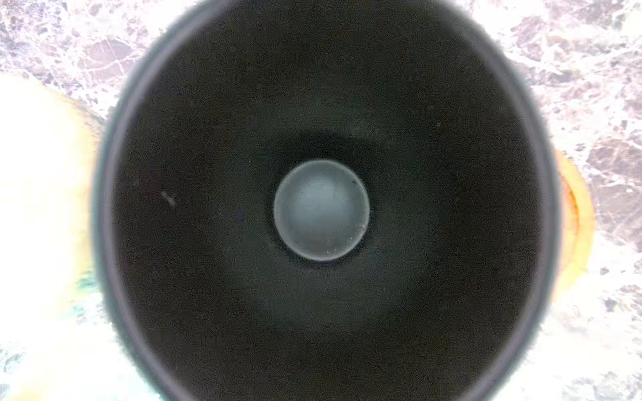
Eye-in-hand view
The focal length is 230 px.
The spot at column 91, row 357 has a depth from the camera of 6 inches.
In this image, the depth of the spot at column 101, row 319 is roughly 6 inches.
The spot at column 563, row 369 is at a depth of 6 inches.
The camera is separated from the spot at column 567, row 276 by 6 inches.
